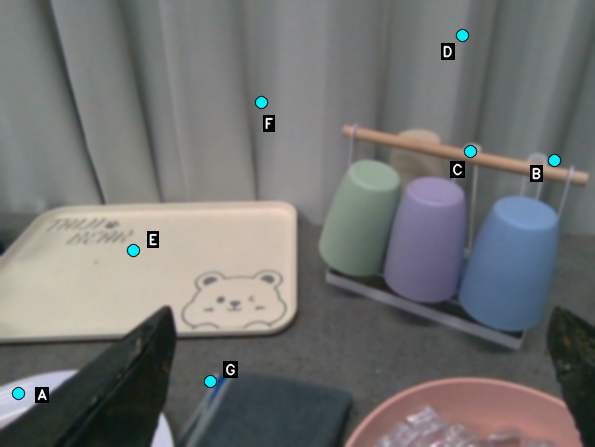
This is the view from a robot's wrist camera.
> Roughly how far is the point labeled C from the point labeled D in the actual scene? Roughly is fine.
about 16 centimeters
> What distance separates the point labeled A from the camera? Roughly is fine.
about 40 centimeters
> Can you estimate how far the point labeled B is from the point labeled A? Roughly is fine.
about 67 centimeters
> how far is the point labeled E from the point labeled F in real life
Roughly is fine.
about 26 centimeters
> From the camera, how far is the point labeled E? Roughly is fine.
about 62 centimeters
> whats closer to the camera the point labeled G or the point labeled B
the point labeled G
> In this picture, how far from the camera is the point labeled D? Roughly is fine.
about 53 centimeters
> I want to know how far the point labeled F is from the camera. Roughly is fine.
about 61 centimeters
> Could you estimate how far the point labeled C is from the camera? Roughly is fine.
about 46 centimeters
